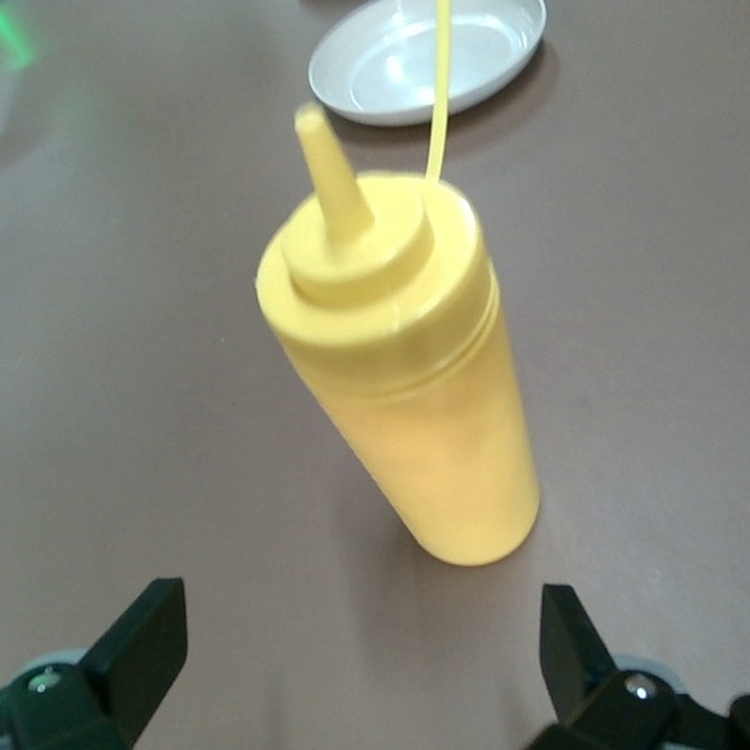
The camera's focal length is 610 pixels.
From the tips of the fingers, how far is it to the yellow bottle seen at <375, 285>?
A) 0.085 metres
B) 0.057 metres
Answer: A
